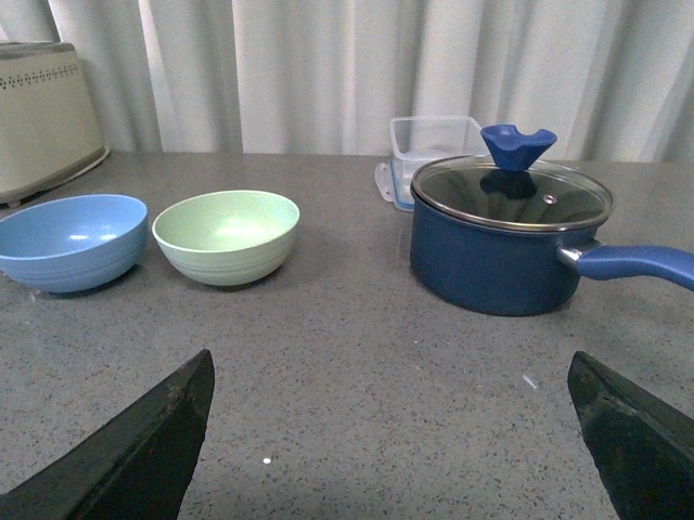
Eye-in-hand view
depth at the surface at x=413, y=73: 28.3 in
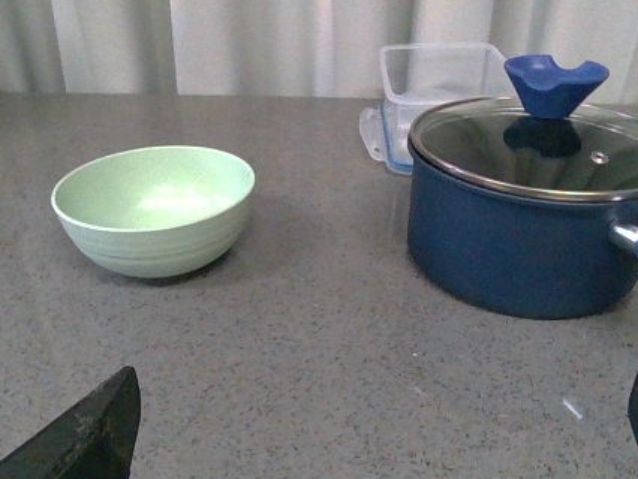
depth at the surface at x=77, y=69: 30.6 in
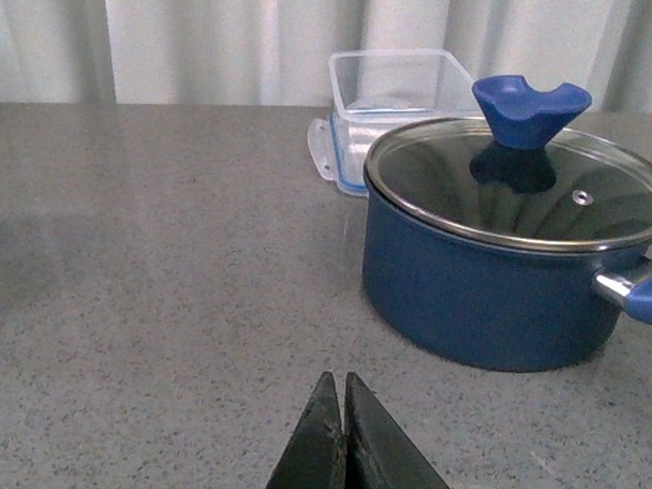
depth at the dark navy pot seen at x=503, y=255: 11.3 in
